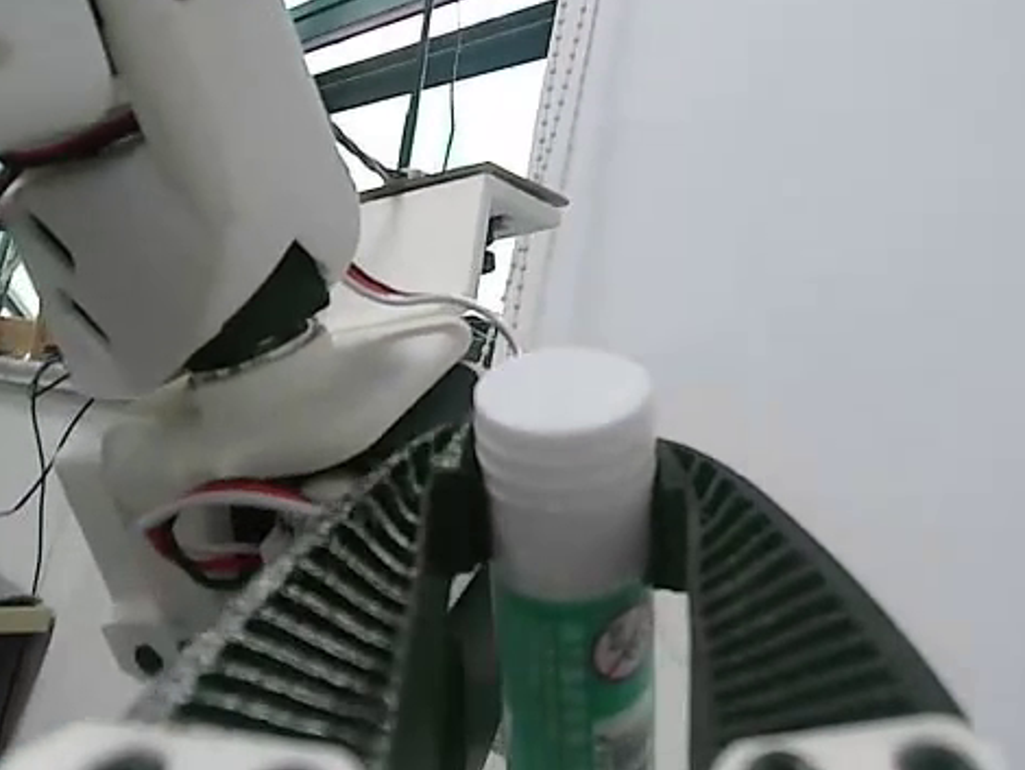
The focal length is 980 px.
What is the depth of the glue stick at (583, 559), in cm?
11.5
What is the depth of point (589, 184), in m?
0.699
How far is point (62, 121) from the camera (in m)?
0.111
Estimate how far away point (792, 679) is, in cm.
8.4
